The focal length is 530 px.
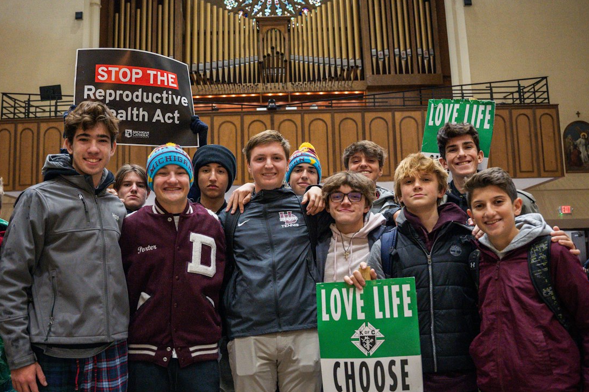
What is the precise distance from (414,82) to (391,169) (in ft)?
9.88

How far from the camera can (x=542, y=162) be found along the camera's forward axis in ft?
33.6

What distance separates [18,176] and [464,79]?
9.09 meters

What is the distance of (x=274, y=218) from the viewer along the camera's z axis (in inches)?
92.2

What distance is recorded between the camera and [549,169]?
10249 millimetres

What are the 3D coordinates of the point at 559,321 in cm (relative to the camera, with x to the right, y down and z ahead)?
(91, 44, 189)

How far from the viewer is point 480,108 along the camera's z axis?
146 inches

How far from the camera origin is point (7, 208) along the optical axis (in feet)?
36.0

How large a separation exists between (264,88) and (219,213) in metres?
9.95

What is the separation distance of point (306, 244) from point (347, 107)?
330 inches

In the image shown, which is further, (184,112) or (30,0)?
(30,0)

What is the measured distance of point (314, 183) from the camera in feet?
9.60

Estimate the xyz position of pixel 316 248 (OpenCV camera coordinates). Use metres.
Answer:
(0.09, 0.23, 2.33)

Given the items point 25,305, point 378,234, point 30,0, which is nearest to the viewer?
point 25,305

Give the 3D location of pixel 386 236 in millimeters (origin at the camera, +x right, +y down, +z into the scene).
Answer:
(381, 169, 2239)

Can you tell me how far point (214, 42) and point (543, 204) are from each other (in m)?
8.15

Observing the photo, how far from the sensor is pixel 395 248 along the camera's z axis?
7.20ft

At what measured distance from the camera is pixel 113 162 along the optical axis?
9481 mm

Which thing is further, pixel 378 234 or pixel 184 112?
pixel 184 112

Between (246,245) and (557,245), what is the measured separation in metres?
1.18

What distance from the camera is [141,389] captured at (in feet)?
6.41

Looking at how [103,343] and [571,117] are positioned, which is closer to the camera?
[103,343]

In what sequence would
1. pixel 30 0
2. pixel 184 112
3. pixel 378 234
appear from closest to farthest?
1. pixel 378 234
2. pixel 184 112
3. pixel 30 0
